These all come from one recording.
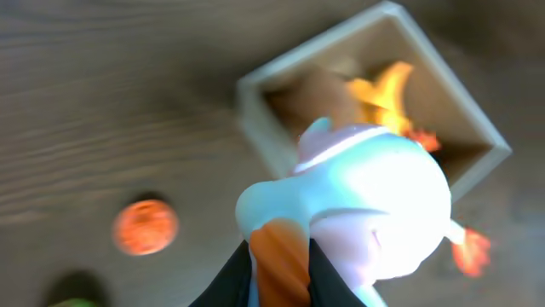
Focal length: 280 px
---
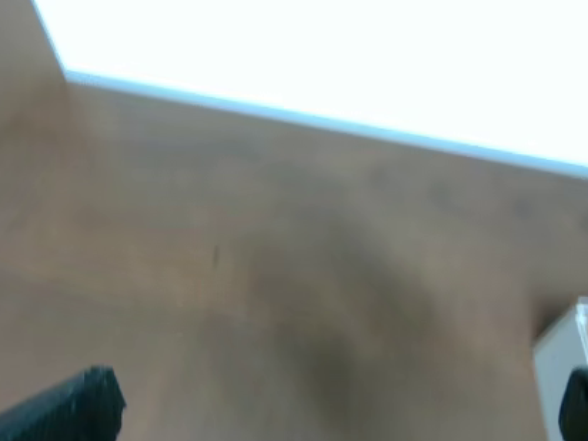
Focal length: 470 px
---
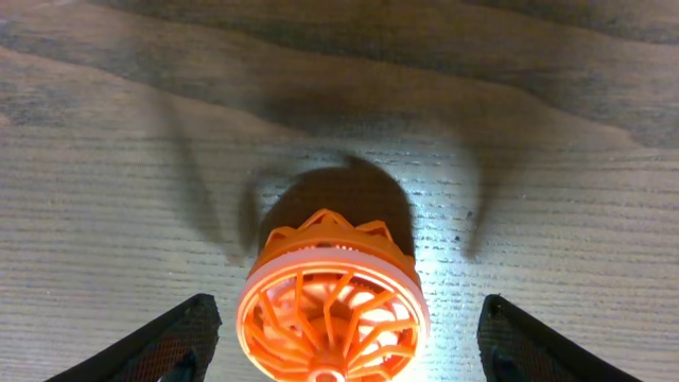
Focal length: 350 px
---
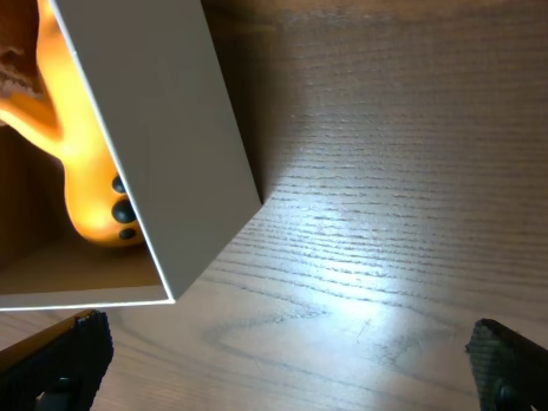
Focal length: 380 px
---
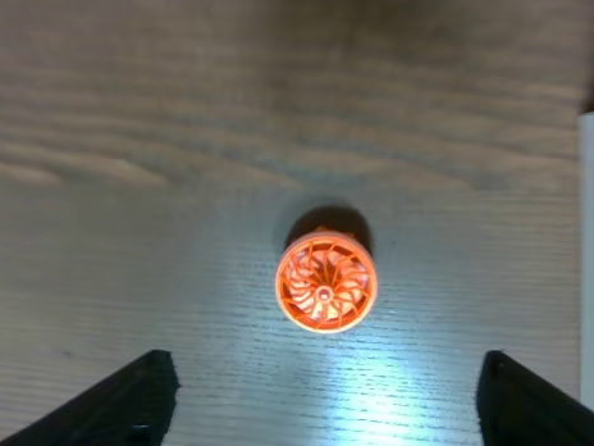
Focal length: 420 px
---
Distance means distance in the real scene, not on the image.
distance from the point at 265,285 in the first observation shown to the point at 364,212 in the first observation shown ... 4 cm.
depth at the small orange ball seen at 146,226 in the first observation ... 27 cm.
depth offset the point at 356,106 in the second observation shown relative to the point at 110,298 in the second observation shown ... 15 cm.
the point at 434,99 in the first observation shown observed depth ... 29 cm.
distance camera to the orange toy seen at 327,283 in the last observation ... 20 cm.
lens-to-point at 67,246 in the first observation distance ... 28 cm.
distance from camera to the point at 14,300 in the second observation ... 53 cm.
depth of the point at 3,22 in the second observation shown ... 66 cm.
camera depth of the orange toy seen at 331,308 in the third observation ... 8 cm.
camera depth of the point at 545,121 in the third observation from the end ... 9 cm.
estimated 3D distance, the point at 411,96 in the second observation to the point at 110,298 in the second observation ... 46 cm.
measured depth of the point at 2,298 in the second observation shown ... 53 cm.
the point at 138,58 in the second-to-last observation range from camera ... 17 cm.
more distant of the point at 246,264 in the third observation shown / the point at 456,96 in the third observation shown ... The point at 246,264 in the third observation shown.
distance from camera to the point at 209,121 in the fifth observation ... 22 cm.
